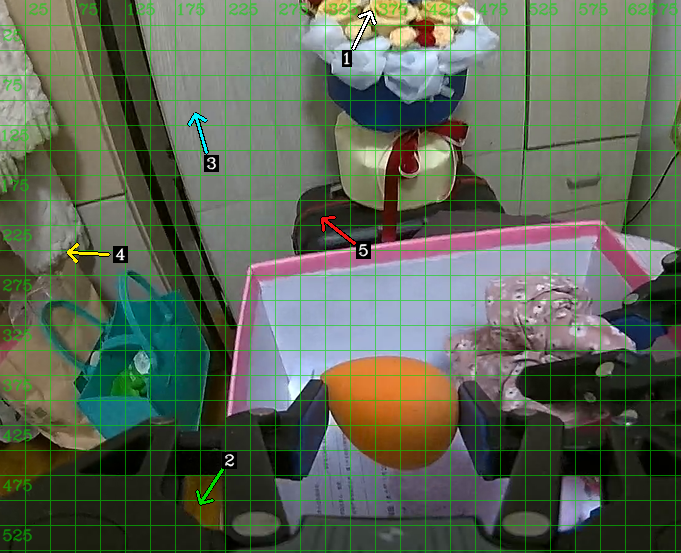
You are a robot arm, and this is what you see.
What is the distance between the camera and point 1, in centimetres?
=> About 49.7 centimetres
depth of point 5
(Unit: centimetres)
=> About 75.1 centimetres
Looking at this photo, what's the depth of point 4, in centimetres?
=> About 89.7 centimetres
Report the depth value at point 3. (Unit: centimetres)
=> About 75.5 centimetres
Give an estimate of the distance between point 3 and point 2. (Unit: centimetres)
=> About 79.6 centimetres
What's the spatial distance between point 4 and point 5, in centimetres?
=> About 59.7 centimetres
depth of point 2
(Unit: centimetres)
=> About 89.8 centimetres
